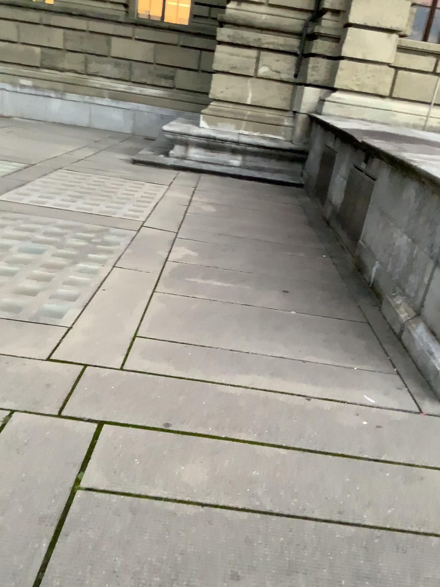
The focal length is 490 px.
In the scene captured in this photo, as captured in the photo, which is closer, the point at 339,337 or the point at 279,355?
the point at 279,355

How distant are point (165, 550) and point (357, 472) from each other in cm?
96

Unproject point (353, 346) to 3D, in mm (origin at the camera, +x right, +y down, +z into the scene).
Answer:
(925, 409, 3359)

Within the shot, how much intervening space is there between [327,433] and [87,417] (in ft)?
3.84

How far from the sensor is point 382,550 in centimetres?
182

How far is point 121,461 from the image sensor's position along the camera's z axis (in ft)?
6.70

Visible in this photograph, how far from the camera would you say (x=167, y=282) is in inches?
155

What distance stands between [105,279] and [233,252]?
154 cm

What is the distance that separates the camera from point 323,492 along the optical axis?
2.04 meters

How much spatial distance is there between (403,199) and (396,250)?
1.37 ft

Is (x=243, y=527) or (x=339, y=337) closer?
(x=243, y=527)

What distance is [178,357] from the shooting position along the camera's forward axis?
2.88 m

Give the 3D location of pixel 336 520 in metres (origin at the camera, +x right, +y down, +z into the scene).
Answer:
(0.46, 0.92, 1.92)

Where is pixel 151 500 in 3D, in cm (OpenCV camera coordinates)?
(-26, 82, 188)

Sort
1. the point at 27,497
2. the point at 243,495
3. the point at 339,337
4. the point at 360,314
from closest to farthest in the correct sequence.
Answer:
the point at 27,497 < the point at 243,495 < the point at 339,337 < the point at 360,314

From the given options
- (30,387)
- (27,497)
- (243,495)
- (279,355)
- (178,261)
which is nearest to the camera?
(27,497)

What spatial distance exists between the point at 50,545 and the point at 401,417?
1846 mm

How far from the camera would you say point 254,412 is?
2.49 m

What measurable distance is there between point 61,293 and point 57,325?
1.61 ft

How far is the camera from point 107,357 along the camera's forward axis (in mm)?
2764

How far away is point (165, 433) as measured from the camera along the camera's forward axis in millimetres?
2242

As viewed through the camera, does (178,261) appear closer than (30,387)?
No

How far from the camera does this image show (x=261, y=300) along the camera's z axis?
3855 mm
